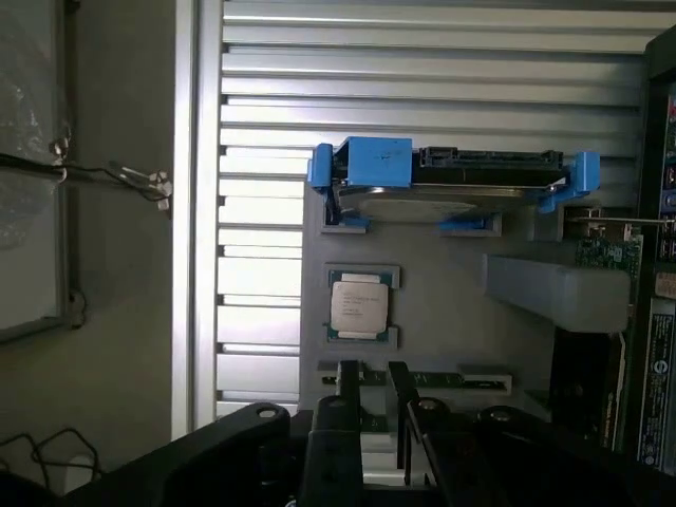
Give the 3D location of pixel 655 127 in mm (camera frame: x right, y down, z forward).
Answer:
(233, -96, 301)

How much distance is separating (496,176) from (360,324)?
171mm

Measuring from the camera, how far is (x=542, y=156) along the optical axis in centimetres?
17.5

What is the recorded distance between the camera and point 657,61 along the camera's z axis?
0.974ft

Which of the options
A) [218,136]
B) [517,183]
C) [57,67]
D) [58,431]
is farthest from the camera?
[58,431]

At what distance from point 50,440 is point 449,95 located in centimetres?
142.6

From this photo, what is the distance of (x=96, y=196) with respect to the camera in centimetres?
114.5

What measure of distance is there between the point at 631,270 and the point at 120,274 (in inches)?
47.06

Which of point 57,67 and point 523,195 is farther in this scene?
point 57,67

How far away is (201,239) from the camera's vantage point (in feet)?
1.100

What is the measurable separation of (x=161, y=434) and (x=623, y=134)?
1267 millimetres

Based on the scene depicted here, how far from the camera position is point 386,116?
0.327 m

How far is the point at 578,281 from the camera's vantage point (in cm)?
18.8

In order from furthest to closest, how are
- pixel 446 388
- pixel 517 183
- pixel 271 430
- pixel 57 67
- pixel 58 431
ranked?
1. pixel 58 431
2. pixel 57 67
3. pixel 446 388
4. pixel 517 183
5. pixel 271 430

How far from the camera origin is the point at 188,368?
13.36 inches

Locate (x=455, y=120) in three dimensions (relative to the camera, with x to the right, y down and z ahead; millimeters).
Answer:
(93, -108, 325)

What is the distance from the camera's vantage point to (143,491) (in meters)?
0.073

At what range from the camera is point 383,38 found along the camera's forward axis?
12.75 inches

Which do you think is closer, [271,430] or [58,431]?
[271,430]

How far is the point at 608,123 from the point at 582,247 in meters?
0.109

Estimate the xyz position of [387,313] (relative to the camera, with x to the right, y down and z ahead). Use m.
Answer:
(0.038, 0.041, 0.315)

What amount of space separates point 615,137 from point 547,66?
0.077m
